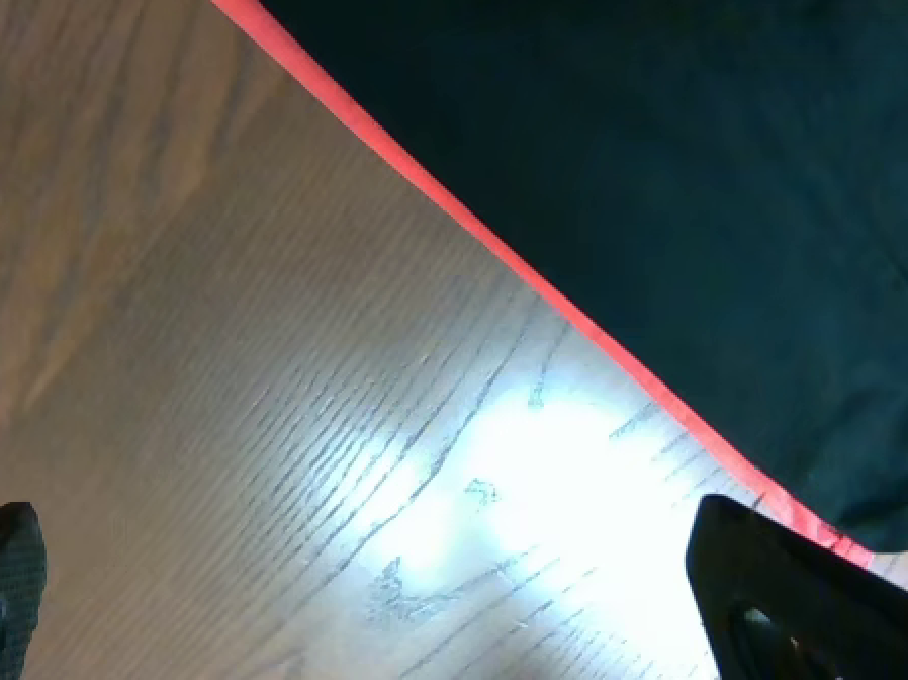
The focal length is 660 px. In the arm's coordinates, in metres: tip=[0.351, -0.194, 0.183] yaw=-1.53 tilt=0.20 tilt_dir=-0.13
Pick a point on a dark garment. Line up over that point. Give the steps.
Dark garment: at (714, 120)
Spot straight below the gripper: (346, 291)
Offset right in the image ≈ 0.147 m
Offset up in the image ≈ 0.073 m
Image right, in the arm's axes = (cos(yaw), sin(yaw)) = (cos(-1.53), sin(-1.53)) = (0.041, -0.999)
Image up, in the arm's axes = (-sin(yaw), cos(yaw)) = (0.999, 0.041)
Move = offset right × image right + offset up × image up = 0.147 × (0.041, -0.999) + 0.073 × (0.999, 0.041) = (0.079, -0.144) m
Target = tip + move = (0.351, -0.194) + (0.079, -0.144) = (0.430, -0.338) m
Length of the move = √(0.079² + (-0.144)²) = 0.164 m
Lined up before the move (within 0.02 m)? 0.164 ≥ 0.02, so no
